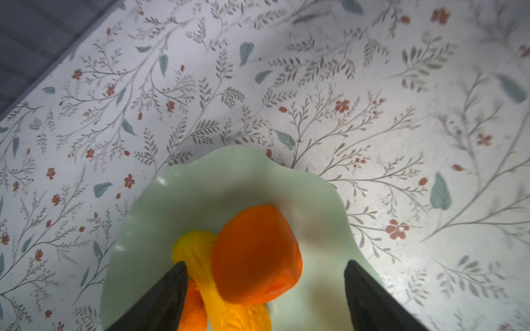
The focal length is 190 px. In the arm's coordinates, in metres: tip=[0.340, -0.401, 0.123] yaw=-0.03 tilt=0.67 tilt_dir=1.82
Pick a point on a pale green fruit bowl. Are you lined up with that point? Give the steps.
Pale green fruit bowl: pixel (199, 192)
Where the gripper would land if lowered straight down: (275, 251)
Error right in the picture ≈ -0.076 m
Error up in the picture ≈ 0.041 m
Picture right, in the arm's axes = (cos(yaw), sin(yaw)) = (cos(-0.03), sin(-0.03)) = (1.000, -0.030)
Picture up, in the arm's axes = (-sin(yaw), cos(yaw)) = (0.030, 1.000)
Move = error right * picture right + error up * picture up = -0.076 * (1.000, -0.030) + 0.041 * (0.030, 1.000) = (-0.075, 0.043) m
New position = tip + move = (0.340, -0.401) + (-0.075, 0.043) = (0.265, -0.358) m
Distance to move = sqrt((-0.075)^2 + 0.043^2) = 0.086 m
Lined up (within 0.02 m)? 0.086 >= 0.02, so no
